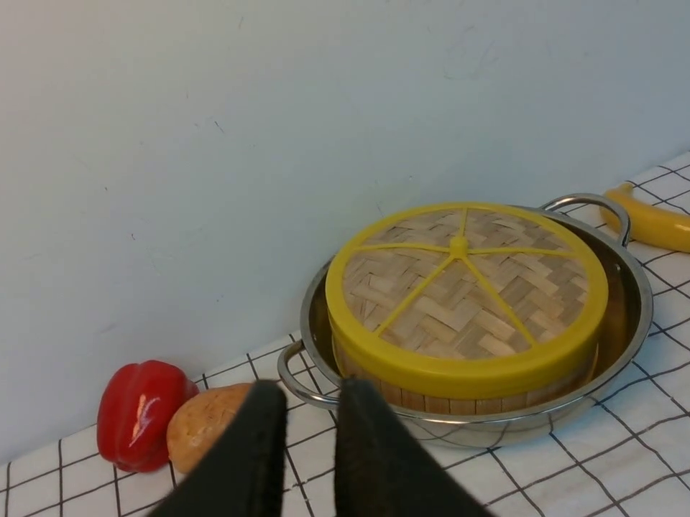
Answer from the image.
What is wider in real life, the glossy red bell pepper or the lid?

The lid

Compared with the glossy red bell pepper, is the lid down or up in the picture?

Up

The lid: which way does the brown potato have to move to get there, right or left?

Right

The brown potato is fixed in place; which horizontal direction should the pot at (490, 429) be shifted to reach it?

Left

